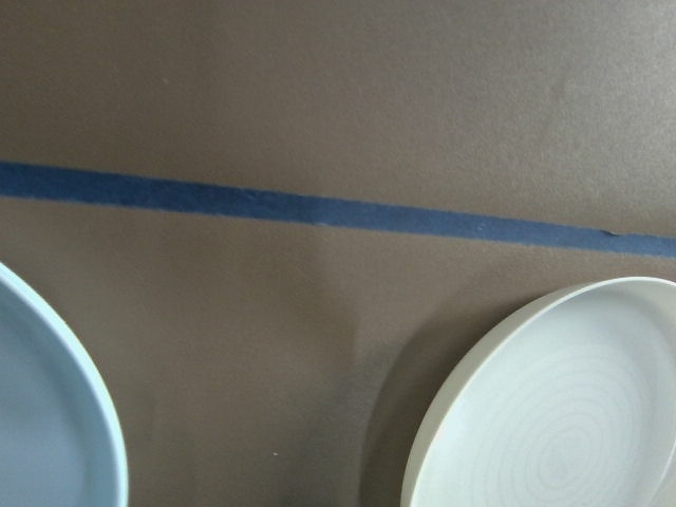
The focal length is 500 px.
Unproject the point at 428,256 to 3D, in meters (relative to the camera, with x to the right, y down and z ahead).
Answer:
(0.035, -0.002, 0.191)

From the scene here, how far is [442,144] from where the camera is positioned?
185 millimetres

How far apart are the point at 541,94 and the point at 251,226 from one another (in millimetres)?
125

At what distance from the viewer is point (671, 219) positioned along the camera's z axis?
23.3 cm

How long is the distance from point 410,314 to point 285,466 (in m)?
0.074

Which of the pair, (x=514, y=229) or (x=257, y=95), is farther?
(x=514, y=229)

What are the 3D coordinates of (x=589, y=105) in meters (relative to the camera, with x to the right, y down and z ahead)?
(0.103, -0.065, 0.204)

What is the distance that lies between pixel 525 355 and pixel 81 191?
0.581 feet

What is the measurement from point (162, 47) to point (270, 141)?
0.041 metres

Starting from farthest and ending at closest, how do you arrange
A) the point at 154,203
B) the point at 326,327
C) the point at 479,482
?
the point at 479,482 → the point at 326,327 → the point at 154,203

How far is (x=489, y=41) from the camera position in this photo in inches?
7.19

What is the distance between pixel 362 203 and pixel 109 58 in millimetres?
90

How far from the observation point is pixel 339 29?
162 mm

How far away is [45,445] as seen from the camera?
0.148m

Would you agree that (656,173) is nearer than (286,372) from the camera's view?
No

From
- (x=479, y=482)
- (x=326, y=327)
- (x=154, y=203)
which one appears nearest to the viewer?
(x=154, y=203)

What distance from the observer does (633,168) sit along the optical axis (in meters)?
0.218

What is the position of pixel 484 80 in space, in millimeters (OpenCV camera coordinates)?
(55, -68, 186)

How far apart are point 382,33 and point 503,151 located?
65 millimetres

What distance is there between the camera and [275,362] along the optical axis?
177mm

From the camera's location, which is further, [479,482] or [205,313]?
[479,482]

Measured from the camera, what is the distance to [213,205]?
159mm

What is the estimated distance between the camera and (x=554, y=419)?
22.4cm
